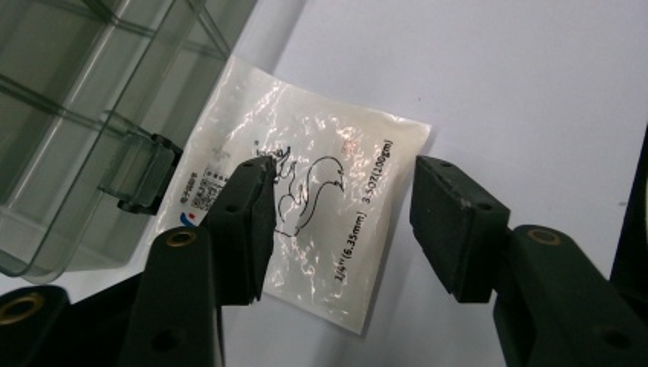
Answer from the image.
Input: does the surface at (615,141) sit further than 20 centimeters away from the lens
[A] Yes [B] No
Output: B
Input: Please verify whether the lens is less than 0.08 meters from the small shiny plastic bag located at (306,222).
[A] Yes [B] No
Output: B
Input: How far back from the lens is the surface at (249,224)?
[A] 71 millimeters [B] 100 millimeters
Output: A
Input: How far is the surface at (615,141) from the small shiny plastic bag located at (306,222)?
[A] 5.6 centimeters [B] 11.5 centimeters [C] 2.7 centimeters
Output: B
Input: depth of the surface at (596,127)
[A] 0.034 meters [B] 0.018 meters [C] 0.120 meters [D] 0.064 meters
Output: C
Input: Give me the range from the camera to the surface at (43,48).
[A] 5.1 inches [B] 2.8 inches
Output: A
